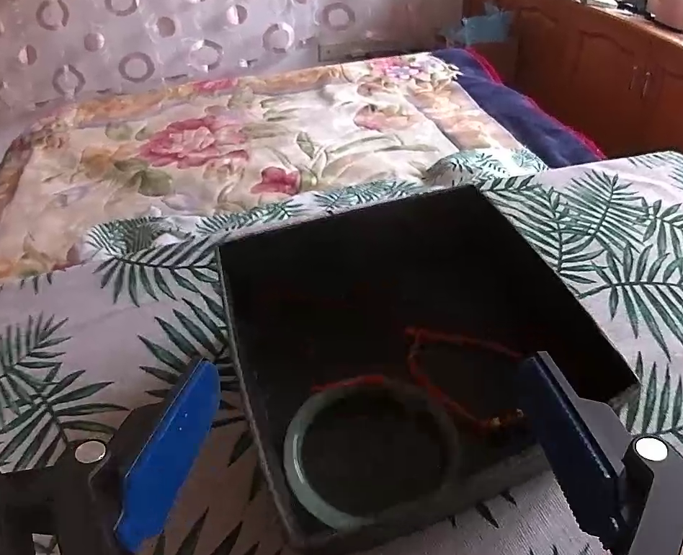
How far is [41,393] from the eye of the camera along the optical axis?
0.646ft

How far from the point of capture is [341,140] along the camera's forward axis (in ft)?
3.06

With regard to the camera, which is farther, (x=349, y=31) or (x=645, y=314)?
(x=349, y=31)

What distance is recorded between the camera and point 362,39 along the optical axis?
186.4cm

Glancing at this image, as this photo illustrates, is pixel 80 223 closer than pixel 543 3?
Yes

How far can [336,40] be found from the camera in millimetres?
1847

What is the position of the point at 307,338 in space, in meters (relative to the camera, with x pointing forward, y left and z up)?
(0.214, 0.016, -0.030)

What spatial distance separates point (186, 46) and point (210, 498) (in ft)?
6.41

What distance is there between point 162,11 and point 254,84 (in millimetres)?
814

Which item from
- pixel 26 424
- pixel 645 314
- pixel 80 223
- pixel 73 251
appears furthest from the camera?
pixel 80 223

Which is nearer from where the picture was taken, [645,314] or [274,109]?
[645,314]

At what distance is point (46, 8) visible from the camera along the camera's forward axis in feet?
4.27

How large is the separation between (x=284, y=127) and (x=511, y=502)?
38.33 inches

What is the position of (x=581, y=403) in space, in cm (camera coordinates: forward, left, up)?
(8.3, -5.1, -2.8)

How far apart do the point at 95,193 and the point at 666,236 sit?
0.95 metres

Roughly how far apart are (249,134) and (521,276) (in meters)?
0.90

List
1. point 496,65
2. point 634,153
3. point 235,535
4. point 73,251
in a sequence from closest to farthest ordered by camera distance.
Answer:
point 235,535 → point 73,251 → point 634,153 → point 496,65

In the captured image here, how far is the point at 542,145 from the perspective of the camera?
894 millimetres

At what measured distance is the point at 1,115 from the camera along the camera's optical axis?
4.955 feet

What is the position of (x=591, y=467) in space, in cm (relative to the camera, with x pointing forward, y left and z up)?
(7.0, -4.7, -3.8)

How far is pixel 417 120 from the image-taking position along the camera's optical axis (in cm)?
99.3

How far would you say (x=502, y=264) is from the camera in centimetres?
19.6

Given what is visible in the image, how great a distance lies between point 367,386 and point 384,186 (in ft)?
2.06
